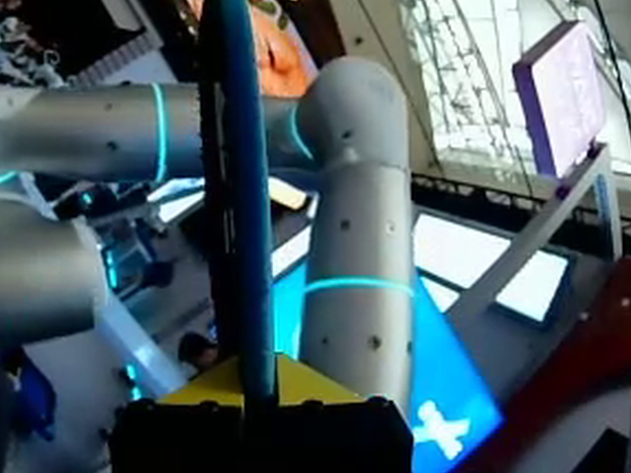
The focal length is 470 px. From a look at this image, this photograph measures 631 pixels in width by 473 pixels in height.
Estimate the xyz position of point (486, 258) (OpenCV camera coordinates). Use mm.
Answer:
(1255, 184, 3251)

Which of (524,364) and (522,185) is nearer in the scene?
(524,364)

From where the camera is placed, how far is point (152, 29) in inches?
255.09

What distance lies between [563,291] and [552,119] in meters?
1.259

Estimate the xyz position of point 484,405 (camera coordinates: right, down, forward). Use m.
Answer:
(0.647, 0.652, 1.610)

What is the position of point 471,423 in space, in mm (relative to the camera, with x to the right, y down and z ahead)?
(597, 715, 1598)

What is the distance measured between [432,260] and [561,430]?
6.149 ft

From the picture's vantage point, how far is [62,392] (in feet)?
8.419

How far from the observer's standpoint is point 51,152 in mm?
342

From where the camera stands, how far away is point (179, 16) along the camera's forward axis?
21.374 feet

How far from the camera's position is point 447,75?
6.031m

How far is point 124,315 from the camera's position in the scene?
250.5 centimetres

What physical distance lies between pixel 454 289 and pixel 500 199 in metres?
2.384

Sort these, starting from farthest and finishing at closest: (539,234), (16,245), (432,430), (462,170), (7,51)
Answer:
(462,170), (7,51), (539,234), (432,430), (16,245)

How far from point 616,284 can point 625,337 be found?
448mm

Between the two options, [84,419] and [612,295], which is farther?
[84,419]

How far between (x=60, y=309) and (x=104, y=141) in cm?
14.2

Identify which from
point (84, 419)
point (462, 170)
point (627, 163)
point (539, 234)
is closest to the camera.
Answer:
point (539, 234)

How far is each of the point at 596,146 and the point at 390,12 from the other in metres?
4.619

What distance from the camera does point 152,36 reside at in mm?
6500

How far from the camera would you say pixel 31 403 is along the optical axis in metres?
1.939

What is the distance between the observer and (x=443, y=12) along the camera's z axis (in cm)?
569.5
